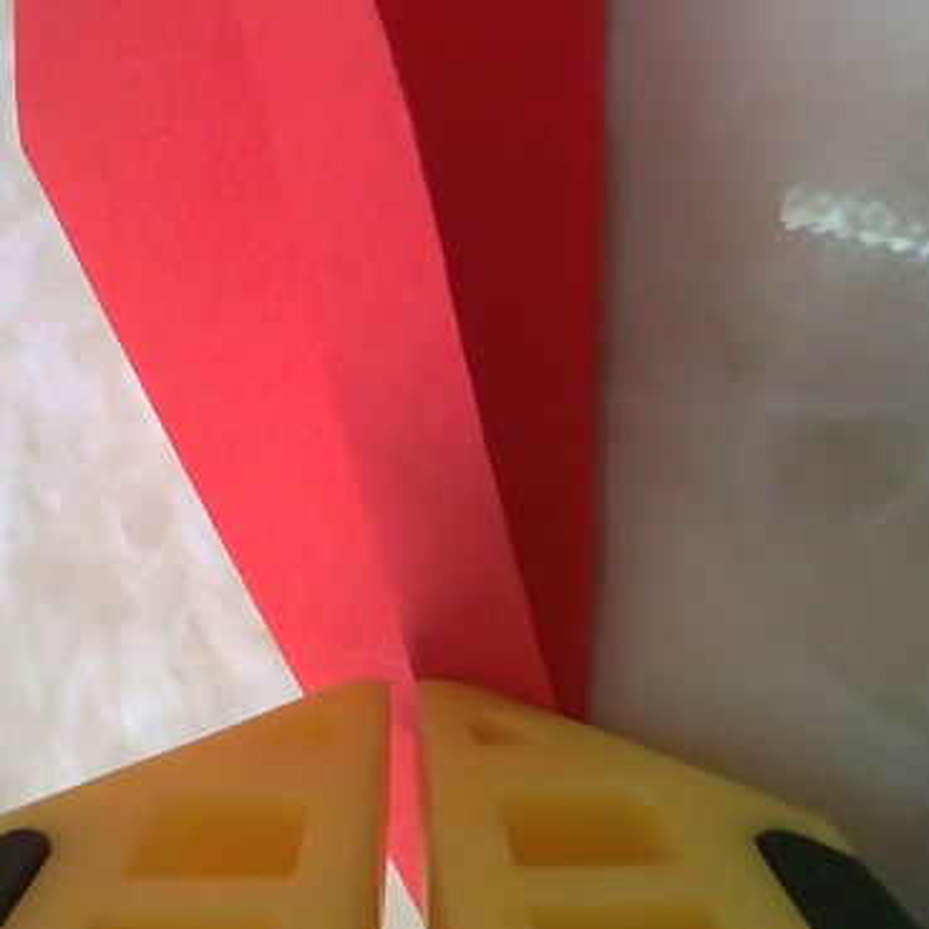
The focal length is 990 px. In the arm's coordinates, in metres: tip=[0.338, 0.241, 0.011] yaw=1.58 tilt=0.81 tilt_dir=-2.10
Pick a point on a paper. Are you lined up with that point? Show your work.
Paper: at (278, 142)
Spot straight below the gripper: (430, 717)
Error right in the picture ≈ -0.008 m
Error up in the picture ≈ 0.055 m
Picture right, in the arm's axes = (cos(yaw), sin(yaw)) = (cos(1.58), sin(1.58)) = (-0.009, 1.000)
Picture up, in the arm's axes = (-sin(yaw), cos(yaw)) = (-1.000, -0.009)
Move = error right × picture right + error up × picture up = -0.008 × (-0.009, 1.000) + 0.055 × (-1.000, -0.009) = (-0.055, -0.008) m
Target = tip + move = (0.338, 0.241) + (-0.055, -0.008) = (0.283, 0.233) m
Distance to move = √((-0.055)² + (-0.008)²) = 0.056 m
Lined up (within 0.02 m)? 0.056 ≥ 0.02, so no
